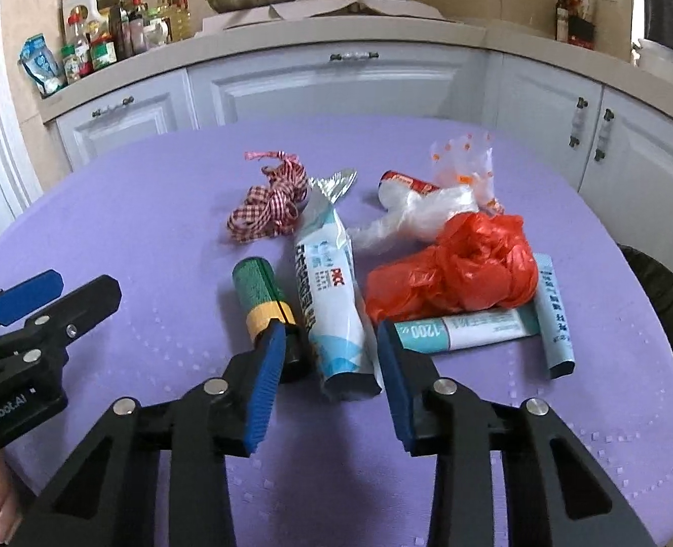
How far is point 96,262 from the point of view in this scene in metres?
0.208

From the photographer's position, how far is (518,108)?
2.081 feet

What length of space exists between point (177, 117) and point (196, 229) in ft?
1.811

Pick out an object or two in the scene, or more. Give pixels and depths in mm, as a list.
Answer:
- red checked ribbon (269,205): 206 mm
- red plastic bag (459,268): 131 mm
- purple tablecloth (129,227): 242 mm

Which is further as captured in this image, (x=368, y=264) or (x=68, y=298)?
(x=368, y=264)

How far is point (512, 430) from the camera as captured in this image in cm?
6.6

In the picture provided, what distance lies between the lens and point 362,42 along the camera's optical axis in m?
0.587

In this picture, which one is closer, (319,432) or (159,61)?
(319,432)

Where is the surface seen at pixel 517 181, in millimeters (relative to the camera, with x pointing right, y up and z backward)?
(180, 88, -264)

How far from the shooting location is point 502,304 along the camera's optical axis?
14.4 centimetres

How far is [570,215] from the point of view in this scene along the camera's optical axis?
0.221 metres

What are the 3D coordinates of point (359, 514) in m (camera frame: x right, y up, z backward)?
(0.009, -0.092, -0.092)

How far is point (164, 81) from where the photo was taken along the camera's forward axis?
0.523 m

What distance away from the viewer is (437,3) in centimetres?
84.8

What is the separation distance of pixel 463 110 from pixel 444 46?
20.7 cm

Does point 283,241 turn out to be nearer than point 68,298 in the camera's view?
No

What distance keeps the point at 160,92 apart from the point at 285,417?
28.64 inches

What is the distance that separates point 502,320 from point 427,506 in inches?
3.82
